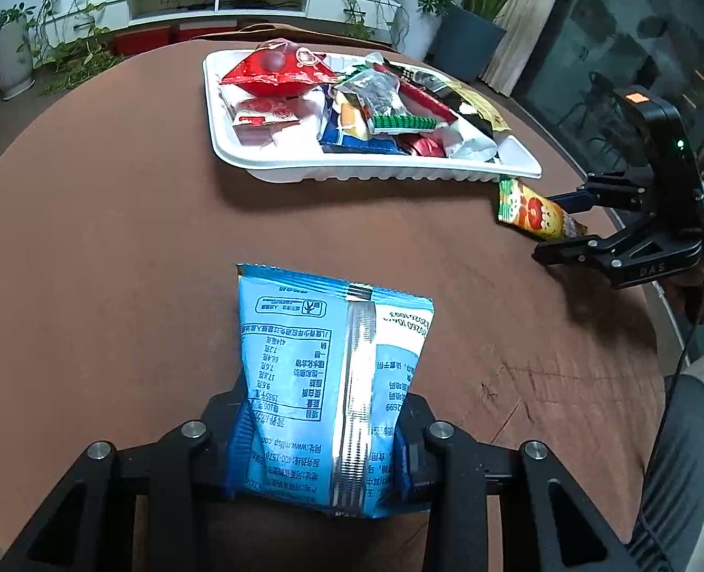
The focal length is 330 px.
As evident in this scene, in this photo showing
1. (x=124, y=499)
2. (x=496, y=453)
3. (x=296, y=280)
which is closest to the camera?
(x=124, y=499)

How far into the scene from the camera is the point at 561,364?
0.184m

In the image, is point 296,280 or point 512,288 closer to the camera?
point 296,280

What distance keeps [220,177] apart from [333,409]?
6.67 inches

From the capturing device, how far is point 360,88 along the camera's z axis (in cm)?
23.4

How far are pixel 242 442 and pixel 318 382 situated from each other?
0.089 feet

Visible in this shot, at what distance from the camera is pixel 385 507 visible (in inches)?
3.10

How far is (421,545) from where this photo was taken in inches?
4.32

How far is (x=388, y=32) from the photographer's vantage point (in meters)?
1.748

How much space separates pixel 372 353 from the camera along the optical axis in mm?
92

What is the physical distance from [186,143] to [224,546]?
9.79 inches

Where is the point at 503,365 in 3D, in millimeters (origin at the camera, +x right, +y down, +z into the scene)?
(89, 45, 171)

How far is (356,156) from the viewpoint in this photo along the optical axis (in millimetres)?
189

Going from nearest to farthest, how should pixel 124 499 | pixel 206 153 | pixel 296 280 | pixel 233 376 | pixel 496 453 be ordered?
1. pixel 124 499
2. pixel 496 453
3. pixel 296 280
4. pixel 233 376
5. pixel 206 153

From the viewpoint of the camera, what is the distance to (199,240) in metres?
0.162

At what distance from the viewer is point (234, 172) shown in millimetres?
196

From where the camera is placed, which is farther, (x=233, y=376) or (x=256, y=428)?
(x=233, y=376)

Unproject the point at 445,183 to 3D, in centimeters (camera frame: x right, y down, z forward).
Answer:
(7.7, -8.2, 24.9)

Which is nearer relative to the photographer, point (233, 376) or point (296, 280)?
point (296, 280)

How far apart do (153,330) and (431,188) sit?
210mm

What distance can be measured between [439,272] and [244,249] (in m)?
0.114

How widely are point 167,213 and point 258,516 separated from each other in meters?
0.165

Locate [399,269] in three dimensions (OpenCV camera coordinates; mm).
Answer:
(28, -9, 186)
